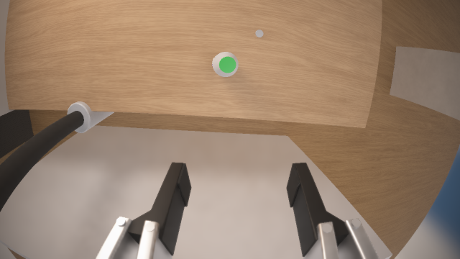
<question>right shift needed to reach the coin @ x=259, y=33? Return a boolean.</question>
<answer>True</answer>
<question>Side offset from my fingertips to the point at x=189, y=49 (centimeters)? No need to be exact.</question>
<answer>12 cm left.</answer>
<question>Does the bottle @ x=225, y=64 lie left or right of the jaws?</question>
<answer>Left.</answer>
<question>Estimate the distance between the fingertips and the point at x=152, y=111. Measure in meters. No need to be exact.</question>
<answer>Approximately 0.43 m.</answer>
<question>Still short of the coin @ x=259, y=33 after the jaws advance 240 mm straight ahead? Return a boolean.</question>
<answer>True</answer>
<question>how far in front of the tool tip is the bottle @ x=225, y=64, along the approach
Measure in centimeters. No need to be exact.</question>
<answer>Approximately 26 cm.</answer>
